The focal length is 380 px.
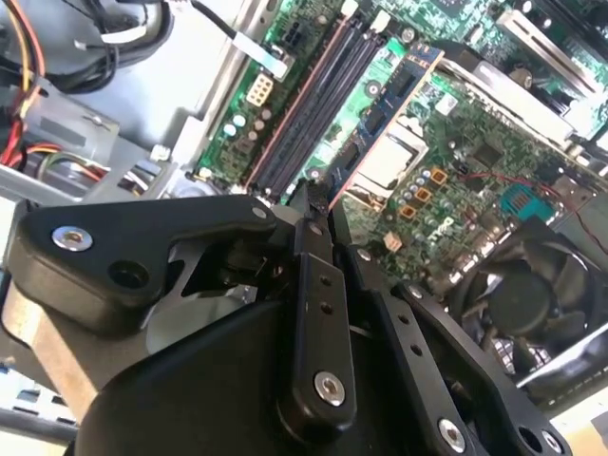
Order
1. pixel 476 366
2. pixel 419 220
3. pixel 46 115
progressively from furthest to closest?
pixel 419 220 → pixel 46 115 → pixel 476 366

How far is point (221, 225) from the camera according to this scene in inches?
3.81

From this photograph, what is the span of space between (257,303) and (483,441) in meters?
0.057

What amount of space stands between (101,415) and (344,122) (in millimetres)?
252

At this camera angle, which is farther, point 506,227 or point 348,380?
point 506,227

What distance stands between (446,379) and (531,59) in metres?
0.246

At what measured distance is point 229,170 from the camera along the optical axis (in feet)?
0.953

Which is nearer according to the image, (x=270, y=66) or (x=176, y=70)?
(x=270, y=66)

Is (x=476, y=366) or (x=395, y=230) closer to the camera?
(x=476, y=366)

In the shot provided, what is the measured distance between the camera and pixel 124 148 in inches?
10.82

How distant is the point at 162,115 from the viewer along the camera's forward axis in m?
0.283

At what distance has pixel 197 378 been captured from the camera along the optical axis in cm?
6.1

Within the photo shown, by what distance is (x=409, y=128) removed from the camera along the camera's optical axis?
0.896 ft

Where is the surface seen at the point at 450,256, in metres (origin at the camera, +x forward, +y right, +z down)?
(0.341, 0.135, 0.027)

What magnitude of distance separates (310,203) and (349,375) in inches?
3.30

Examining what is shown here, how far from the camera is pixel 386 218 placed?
31.7 cm

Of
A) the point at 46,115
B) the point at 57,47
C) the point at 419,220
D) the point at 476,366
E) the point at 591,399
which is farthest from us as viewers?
the point at 419,220

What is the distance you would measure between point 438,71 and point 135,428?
0.244m

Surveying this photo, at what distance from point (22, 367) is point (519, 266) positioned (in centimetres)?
27.0

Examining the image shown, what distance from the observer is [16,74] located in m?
0.224

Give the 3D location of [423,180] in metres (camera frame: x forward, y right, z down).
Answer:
(0.290, 0.093, -0.036)

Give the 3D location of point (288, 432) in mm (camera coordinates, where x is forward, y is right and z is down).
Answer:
(60, -2, 33)

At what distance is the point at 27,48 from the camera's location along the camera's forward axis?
0.206 meters
